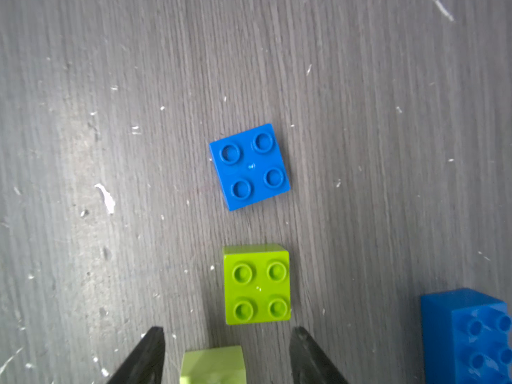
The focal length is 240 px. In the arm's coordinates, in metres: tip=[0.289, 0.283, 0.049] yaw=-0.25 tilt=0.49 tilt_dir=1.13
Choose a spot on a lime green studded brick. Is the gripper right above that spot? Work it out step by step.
Lime green studded brick: at (256, 283)
Where the gripper would land: (233, 321)
Offset right in the picture ~ 0.011 m
Offset up in the picture ~ 0.016 m
Picture right, in the arm's axes = (cos(yaw), sin(yaw)) = (cos(-0.25), sin(-0.25)) = (0.969, -0.247)
Picture up, in the arm's axes = (-sin(yaw), cos(yaw)) = (0.247, 0.969)
Move = offset right * picture right + offset up * picture up = 0.011 * (0.969, -0.247) + 0.016 * (0.247, 0.969) = (0.015, 0.013) m
Goal = tip + move = (0.289, 0.283) + (0.015, 0.013) = (0.304, 0.296) m
Distance to move = sqrt(0.015**2 + 0.013**2) = 0.01985 m
Lined up (within 0.02 m)? 0.01985 < 0.02, so yes
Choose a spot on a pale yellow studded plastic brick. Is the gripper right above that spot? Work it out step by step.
Pale yellow studded plastic brick: at (213, 378)
Where the gripper would land: (233, 321)
Offset right in the picture ~ -0.008 m
Offset up in the picture ~ -0.025 m
Picture right, in the arm's axes = (cos(yaw), sin(yaw)) = (cos(-0.25), sin(-0.25)) = (0.969, -0.247)
Picture up, in the arm's axes = (-sin(yaw), cos(yaw)) = (0.247, 0.969)
Move = offset right * picture right + offset up * picture up = -0.008 * (0.969, -0.247) + (-0.025) * (0.247, 0.969) = (-0.014, -0.022) m
Goal = tip + move = (0.289, 0.283) + (-0.014, -0.022) = (0.275, 0.261) m
Distance to move = sqrt((-0.014)**2 + (-0.022)**2) = 0.026 m
Lined up (within 0.02 m)? 0.026 >= 0.02, so no
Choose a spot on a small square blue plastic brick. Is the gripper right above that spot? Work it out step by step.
Small square blue plastic brick: at (249, 168)
Where the gripper would land: (233, 321)
Offset right in the picture ~ 0.007 m
Offset up in the picture ~ 0.067 m
Picture right, in the arm's axes = (cos(yaw), sin(yaw)) = (cos(-0.25), sin(-0.25)) = (0.969, -0.247)
Picture up, in the arm's axes = (-sin(yaw), cos(yaw)) = (0.247, 0.969)
Move = offset right * picture right + offset up * picture up = 0.007 * (0.969, -0.247) + 0.067 * (0.247, 0.969) = (0.023, 0.063) m
Goal = tip + move = (0.289, 0.283) + (0.023, 0.063) = (0.312, 0.346) m
Distance to move = sqrt(0.023**2 + 0.063**2) = 0.067 m
Lined up (within 0.02 m)? 0.067 >= 0.02, so no
